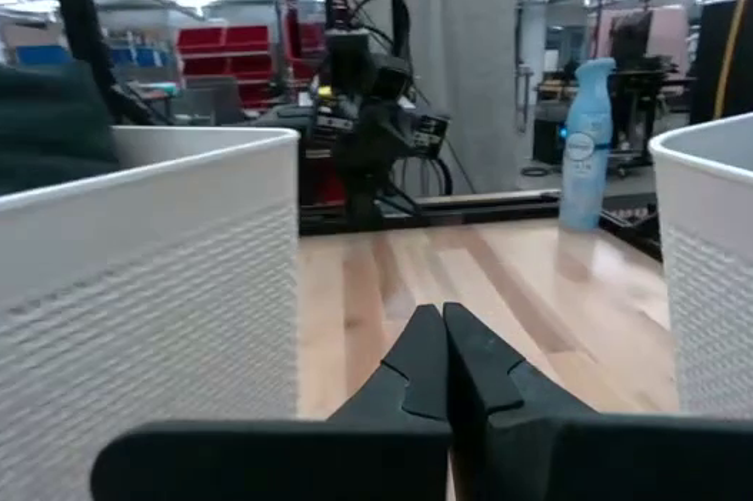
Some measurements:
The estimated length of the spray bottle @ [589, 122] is 24.2 cm.
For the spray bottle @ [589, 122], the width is 5.9 cm.
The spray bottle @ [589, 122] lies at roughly 65.0 cm from the camera.
